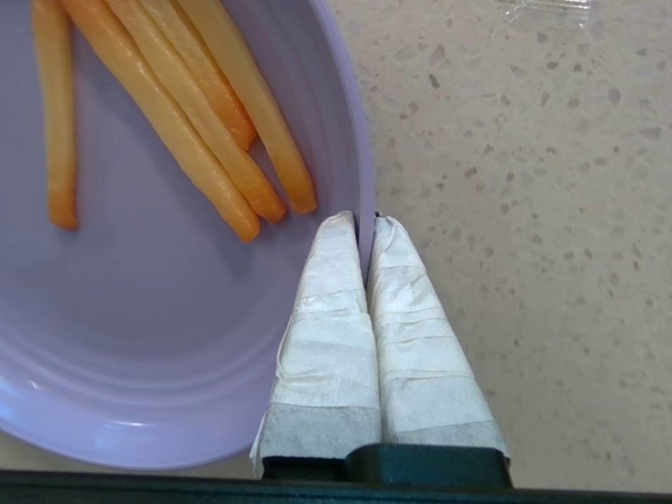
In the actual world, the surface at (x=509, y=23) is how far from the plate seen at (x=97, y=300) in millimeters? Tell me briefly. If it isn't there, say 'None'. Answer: I get 177 mm.
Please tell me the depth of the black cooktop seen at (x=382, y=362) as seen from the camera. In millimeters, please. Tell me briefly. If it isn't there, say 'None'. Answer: None
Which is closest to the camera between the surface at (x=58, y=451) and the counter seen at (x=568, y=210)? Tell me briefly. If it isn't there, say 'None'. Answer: The counter seen at (x=568, y=210), it seems.
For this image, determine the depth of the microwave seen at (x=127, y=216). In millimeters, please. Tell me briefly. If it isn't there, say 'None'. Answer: None
